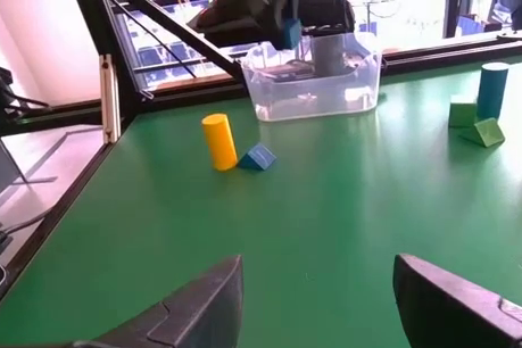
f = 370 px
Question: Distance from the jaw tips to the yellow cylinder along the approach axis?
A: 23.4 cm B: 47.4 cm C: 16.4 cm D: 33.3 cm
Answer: D

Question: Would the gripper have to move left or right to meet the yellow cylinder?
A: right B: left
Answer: B

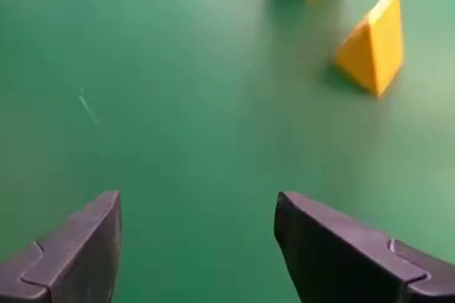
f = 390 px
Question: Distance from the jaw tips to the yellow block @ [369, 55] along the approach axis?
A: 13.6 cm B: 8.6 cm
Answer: B

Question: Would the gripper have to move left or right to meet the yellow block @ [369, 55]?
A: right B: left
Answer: A

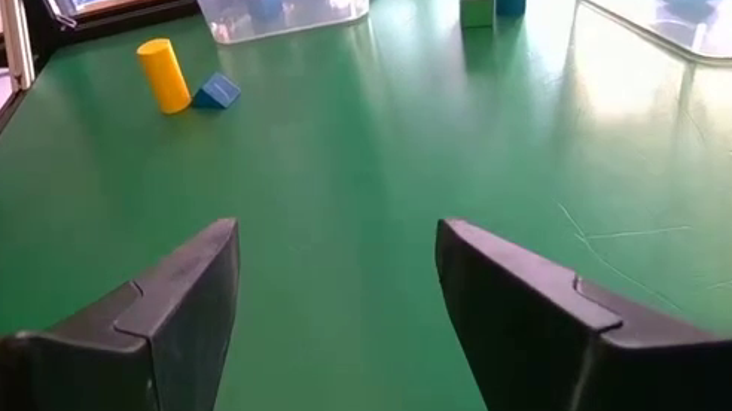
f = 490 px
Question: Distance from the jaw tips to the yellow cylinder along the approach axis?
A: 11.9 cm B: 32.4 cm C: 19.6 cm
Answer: B

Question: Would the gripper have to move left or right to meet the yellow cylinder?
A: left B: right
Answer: A

